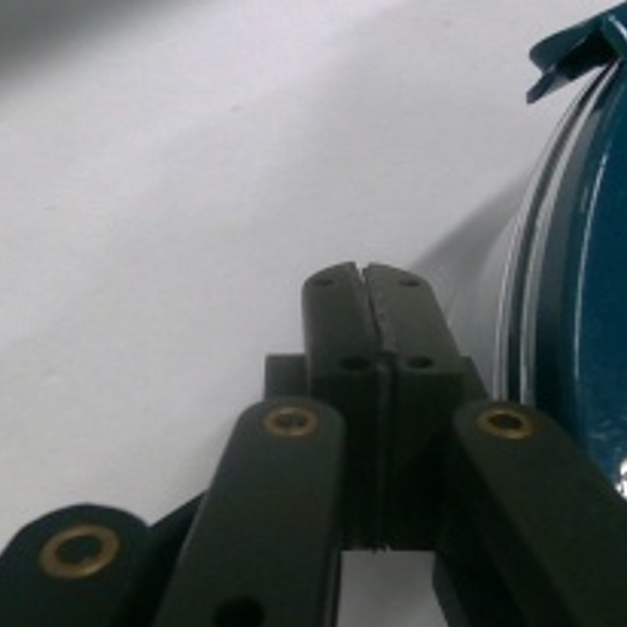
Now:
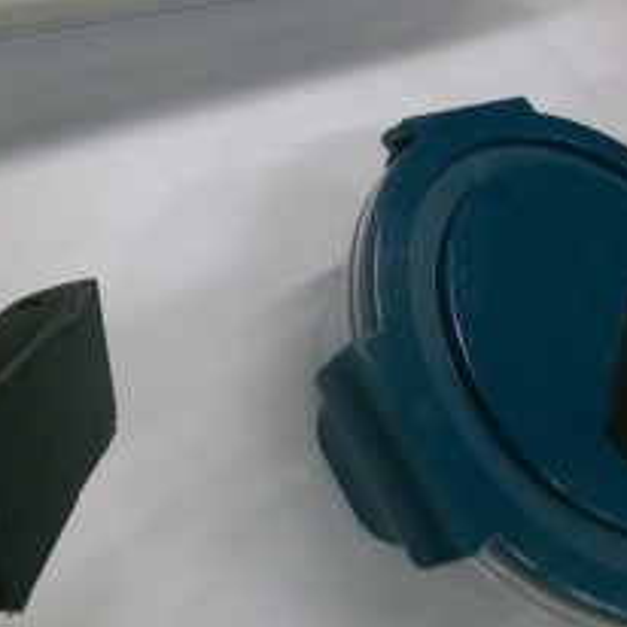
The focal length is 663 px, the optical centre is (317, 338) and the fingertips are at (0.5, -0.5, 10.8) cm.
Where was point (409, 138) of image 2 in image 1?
[602, 51]
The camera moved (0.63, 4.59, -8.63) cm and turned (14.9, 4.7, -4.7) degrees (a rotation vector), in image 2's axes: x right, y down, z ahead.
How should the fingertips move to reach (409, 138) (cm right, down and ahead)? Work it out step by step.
Same point in image 1: (602, 51)
Lens distortion: small
With the camera's turn undone = (602, 51) rotated by (-14.9, -4.7, 4.7) degrees = (536, 263)
Disparity in x = 536 − 409 = 127 px
Pixels from centre = 536 − 317 = 219 px
Depth = (focal length × move right − pixels from centre × move ahead) ÷ disparity = (663 × 0.63 − 219 × (-8.63)) ÷ 127 = (417.69 − (-1889.97)) ÷ 127 = 2307.66 ÷ 127 = 18.2 cm
Right of the camera = (x − centre x) × depth ÷ focal length = (409 − 317) × 18.2 ÷ 663 = 2.5 cm
Down from the camera = (y − centre y) × depth ÷ focal length = (138 − 338) × 18.2 ÷ 663 = -5.5 cm
Offset = (right, down, depth) − fingertips = (2.5, -5.5, 18.2) − (0.5, -0.5, 10.8) = (2.0, -5.0, 7.4) cm
Between the fingers? no
